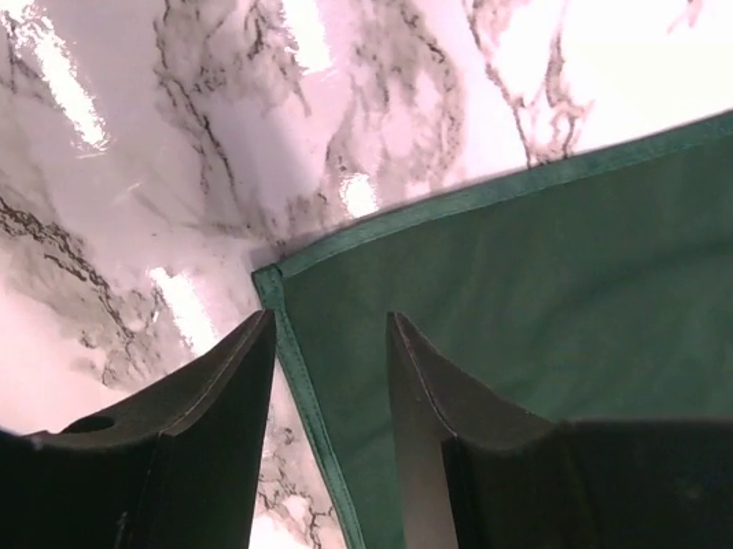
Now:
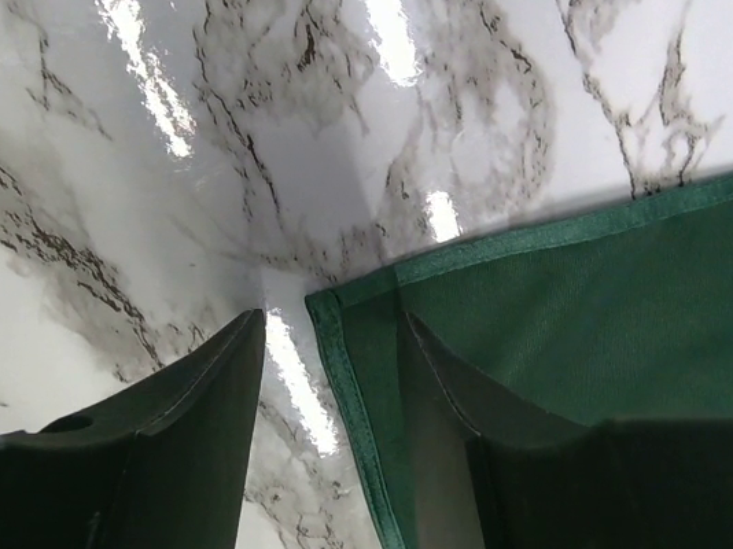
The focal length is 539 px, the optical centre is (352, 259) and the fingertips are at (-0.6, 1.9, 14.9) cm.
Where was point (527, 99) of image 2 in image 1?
[442, 85]
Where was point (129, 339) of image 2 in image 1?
[95, 306]
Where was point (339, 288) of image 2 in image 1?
[284, 258]
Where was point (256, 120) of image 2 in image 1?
[211, 102]
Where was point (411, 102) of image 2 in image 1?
[345, 87]
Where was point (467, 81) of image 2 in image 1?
[392, 69]
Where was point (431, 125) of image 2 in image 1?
[364, 107]
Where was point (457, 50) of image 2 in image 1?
[384, 43]
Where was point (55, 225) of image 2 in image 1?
[22, 201]
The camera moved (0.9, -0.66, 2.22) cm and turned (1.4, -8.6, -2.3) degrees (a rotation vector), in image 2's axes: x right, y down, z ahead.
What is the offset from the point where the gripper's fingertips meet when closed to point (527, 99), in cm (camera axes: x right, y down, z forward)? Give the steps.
Match in image 1: (442, 85)
Lens distortion: small
Corrected for the turn = (442, 85) rotated by (-1.4, 8.6, 2.3) degrees = (534, 99)
Parallax in x = 534 - 527 = 7 px, too small to triangulate
Depth by eye ≈ 13.6 cm
Right of the camera = (x - centre x) · depth / focal length = (527 - 352) · 13.6 / 539 = 4.4 cm
Down from the camera = (y - centre y) · depth / focal length = (99 - 259) · 13.6 / 539 = -4.0 cm
Offset = (right, down, depth) - fingertips = (4.4, -4.0, 13.6) - (-0.6, 1.9, 14.9) = (5.0, -5.9, -1.3) cm
Between the fingers? no
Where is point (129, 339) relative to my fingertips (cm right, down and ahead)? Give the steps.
Match in image 1: (95, 306)
Lens distortion: small
Corrected for the turn = (95, 306) rotated by (-1.4, 8.6, 2.3) degrees = (186, 308)
Parallax in x = 186 - 129 = 57 px
Pixels from centre = 186 - 352 = -166 px
Depth = (focal length · move right - pixels from centre · move ahead) / parallax = (539 · 0.9 - (-166) · 2.22) / 57 = (485.1 - (-368.52)) / 57 = 853.62 / 57 = 15.0 cm
Right of the camera = (x - centre x) · depth / focal length = (129 - 352) · 15.0 / 539 = -6.2 cm
Down from the camera = (y - centre y) · depth / focal length = (339 - 259) · 15.0 / 539 = 2.2 cm
Offset = (right, down, depth) - fingertips = (-6.2, 2.2, 15.0) - (-0.6, 1.9, 14.9) = (-5.6, 0.3, 0.1) cm
Between the fingers? no
